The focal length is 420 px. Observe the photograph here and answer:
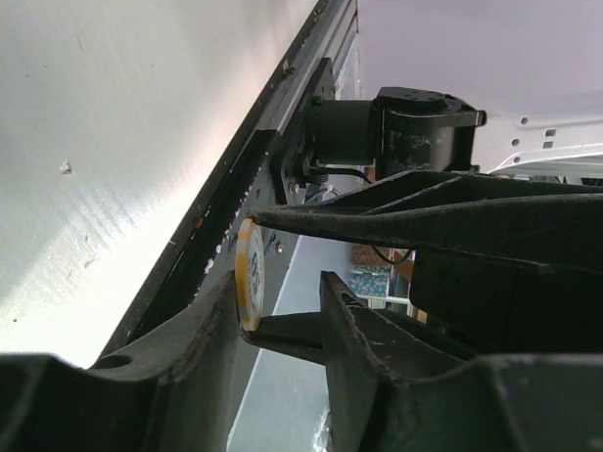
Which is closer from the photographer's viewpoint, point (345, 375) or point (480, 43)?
point (345, 375)

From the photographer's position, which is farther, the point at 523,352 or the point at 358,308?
the point at 523,352

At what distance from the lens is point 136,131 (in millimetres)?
186

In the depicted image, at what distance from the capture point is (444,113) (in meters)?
0.349

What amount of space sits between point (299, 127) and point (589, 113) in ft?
0.819

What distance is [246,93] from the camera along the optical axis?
0.294 metres

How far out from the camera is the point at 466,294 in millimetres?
163

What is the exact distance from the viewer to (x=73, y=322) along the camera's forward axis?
0.160 m

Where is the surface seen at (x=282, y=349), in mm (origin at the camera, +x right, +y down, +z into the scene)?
(-7, 43, 146)

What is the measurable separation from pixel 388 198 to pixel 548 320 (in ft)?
0.231

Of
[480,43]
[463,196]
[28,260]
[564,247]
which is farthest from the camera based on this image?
[480,43]

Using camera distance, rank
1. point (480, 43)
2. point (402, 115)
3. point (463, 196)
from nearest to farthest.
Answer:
point (463, 196) < point (402, 115) < point (480, 43)

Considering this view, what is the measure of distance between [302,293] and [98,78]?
34.1cm

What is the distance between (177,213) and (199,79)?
0.076m

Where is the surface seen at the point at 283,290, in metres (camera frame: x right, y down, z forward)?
(-0.018, 0.060, 0.396)

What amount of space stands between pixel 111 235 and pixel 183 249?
8.9cm

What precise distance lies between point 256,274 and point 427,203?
68 mm

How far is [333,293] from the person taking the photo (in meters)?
0.118

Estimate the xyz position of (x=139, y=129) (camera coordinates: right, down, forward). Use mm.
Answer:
(-74, -44, 187)

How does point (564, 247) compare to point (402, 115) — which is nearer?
point (564, 247)

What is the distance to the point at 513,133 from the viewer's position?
36.3 centimetres

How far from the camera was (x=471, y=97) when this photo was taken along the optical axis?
68.6 centimetres

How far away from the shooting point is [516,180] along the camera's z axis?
0.144 m
